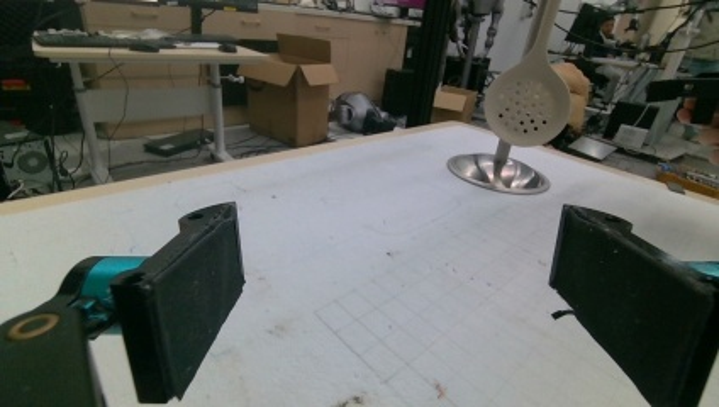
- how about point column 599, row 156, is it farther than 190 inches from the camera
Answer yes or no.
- no
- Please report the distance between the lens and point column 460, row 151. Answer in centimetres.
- 63.5 centimetres or so.
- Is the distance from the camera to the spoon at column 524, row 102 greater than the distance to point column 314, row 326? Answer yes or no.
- yes
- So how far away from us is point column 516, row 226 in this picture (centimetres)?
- Point column 516, row 226 sits about 41.1 centimetres away.
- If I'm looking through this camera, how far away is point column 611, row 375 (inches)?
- About 9.2 inches from the camera.
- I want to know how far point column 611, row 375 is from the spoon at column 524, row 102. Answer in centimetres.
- Around 32.8 centimetres.
